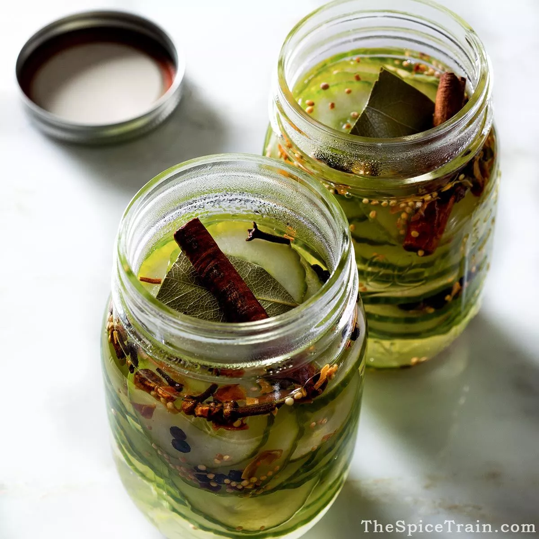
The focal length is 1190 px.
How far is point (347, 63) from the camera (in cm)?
43.2
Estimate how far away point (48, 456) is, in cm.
44.5
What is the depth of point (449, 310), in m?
0.431
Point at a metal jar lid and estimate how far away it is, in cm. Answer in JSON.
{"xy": [101, 37], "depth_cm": 55.9}
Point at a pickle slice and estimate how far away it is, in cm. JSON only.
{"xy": [197, 435], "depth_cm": 34.8}
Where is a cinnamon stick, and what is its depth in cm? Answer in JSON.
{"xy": [218, 274], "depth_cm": 35.7}
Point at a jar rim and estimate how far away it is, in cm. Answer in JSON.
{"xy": [231, 328], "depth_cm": 32.2}
